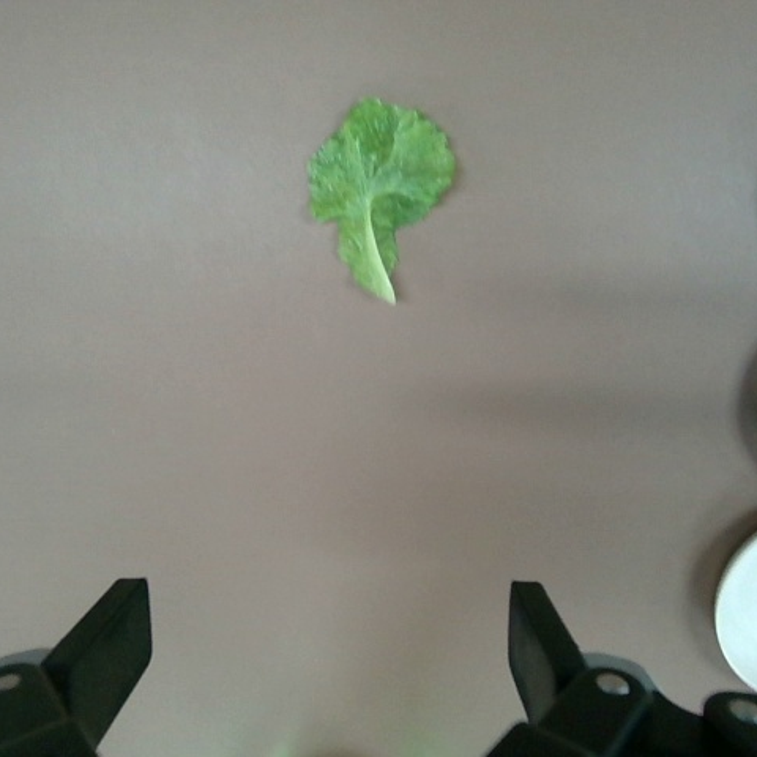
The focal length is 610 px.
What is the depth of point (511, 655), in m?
0.149
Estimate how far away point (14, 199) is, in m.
0.561
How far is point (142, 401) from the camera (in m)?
0.603
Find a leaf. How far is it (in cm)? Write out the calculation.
Location: (382, 172)
Endpoints: (340, 256), (410, 109)
Apparent span = √((410 − 340)² + (256 − 109)²) = 163 px
Physical span ≈ 13.8 cm
Distance from the camera = focal length × physical span / apparent span = 610 × 13.8 / 163 = 51.6 cm
